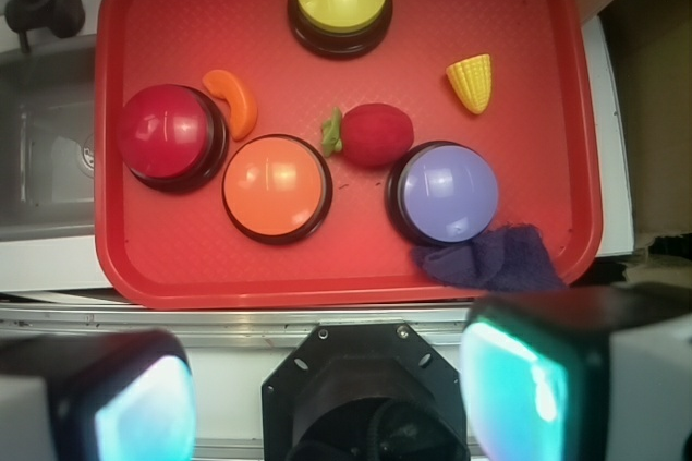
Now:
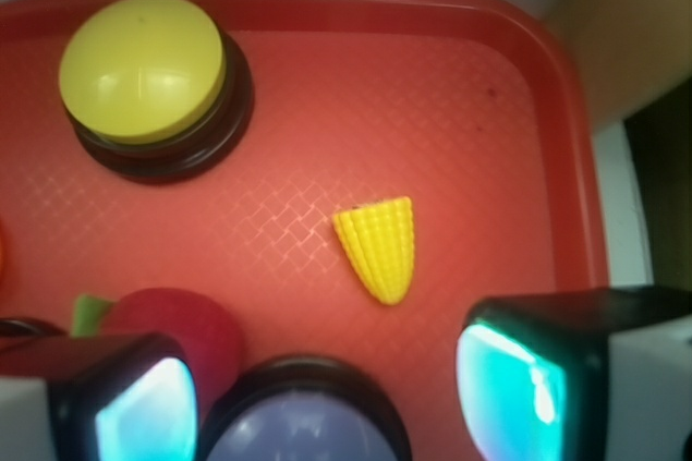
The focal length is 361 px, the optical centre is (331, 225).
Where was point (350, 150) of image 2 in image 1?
[448, 37]
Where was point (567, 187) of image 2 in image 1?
[568, 53]
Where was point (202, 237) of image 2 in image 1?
[373, 86]
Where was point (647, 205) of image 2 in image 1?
[616, 66]
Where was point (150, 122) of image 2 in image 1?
[356, 19]
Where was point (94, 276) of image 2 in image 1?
[318, 109]
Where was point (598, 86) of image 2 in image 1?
out of view
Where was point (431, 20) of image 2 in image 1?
out of view
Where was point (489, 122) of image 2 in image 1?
[523, 19]
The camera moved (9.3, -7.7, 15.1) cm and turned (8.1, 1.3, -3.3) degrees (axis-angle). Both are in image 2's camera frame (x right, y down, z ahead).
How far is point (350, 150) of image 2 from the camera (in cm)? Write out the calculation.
In image 1: (448, 37)
Lens distortion: small
Corrected for the turn = (448, 37) rotated by (-8.1, -1.3, 3.3) degrees = (441, 105)
Disparity in x = 441 - 350 = 91 px
Pixels from centre = 441 - 331 = 110 px
Depth = (focal length · move right - pixels from centre · move ahead) / disparity = (361 · 9.3 - 110 · 15.1) / 91 = (3357.3 - 1661) / 91 = 1696.3 / 91 = 18.6 cm
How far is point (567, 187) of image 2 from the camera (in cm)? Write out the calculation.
In image 1: (568, 53)
Lens distortion: too large to triangulate
Estimated depth ≈ 16.7 cm
